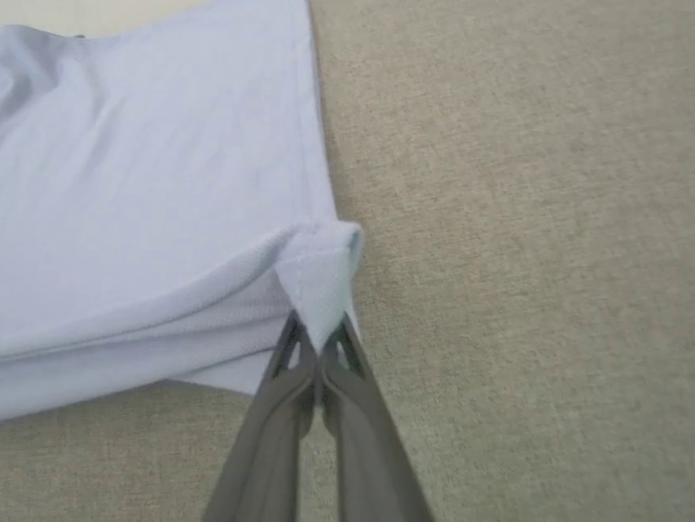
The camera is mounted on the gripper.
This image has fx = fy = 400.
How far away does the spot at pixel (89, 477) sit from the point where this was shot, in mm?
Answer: 155 millimetres
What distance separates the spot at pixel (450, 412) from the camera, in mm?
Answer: 141 millimetres
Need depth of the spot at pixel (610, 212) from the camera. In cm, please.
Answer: 15.8 centimetres
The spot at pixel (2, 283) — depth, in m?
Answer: 0.199 metres
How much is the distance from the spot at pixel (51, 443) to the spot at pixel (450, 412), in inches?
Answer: 6.6 inches
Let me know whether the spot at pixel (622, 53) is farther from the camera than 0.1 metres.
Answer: Yes
